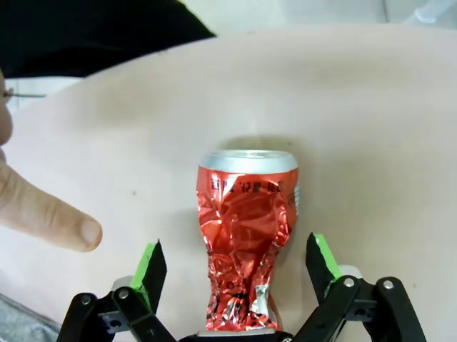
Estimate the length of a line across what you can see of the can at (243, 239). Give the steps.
Actual span ≈ 4.4 cm
Endpoints: (204, 241), (288, 238)
Apparent span = √((288 - 204)² + (241 - 238)²) = 84 px
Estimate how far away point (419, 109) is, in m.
0.126
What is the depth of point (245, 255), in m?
0.132
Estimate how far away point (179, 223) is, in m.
0.181
